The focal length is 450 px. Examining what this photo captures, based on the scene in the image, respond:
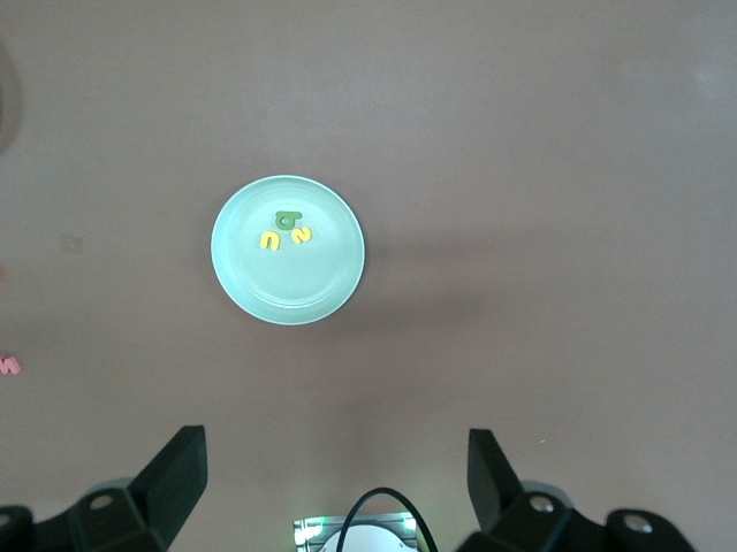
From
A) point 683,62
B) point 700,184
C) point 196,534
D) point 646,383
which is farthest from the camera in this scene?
point 196,534

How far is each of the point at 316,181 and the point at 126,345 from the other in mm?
364

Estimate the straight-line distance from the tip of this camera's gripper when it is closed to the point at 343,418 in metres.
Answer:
0.529

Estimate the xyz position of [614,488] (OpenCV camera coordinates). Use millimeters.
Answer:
(388, 337, 706)

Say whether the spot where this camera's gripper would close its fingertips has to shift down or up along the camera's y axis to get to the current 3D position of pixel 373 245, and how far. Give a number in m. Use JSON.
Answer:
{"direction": "up", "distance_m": 0.104}

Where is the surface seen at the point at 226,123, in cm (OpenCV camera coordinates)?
(-18.5, -19.6, 56.5)

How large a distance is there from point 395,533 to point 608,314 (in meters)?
0.471

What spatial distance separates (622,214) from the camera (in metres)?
0.599

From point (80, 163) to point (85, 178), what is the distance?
20 mm

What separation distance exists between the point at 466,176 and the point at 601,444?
1.531 feet

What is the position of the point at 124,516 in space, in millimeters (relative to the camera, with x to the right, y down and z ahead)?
(-57, 55, 102)

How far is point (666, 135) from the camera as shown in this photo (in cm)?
57.4

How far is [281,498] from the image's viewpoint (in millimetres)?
703

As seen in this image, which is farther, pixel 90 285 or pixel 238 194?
pixel 90 285

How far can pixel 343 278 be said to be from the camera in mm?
604

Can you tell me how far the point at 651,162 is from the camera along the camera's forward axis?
58.2 centimetres

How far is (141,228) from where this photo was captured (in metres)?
0.596

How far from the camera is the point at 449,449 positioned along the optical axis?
68.5cm

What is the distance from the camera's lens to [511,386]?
659mm

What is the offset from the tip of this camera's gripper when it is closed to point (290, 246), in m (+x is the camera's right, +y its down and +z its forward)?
(-0.098, -0.102, 0.437)

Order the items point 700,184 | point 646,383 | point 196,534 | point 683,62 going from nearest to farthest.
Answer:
point 683,62
point 700,184
point 646,383
point 196,534

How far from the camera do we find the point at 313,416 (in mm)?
668

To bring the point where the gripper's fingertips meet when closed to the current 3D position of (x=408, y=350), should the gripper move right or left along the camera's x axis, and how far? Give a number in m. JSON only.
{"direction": "right", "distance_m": 0.064}

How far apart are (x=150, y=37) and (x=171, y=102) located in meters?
0.077

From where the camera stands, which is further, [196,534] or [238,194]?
[196,534]

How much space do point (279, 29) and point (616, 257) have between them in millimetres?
533

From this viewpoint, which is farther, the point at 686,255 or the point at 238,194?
the point at 686,255
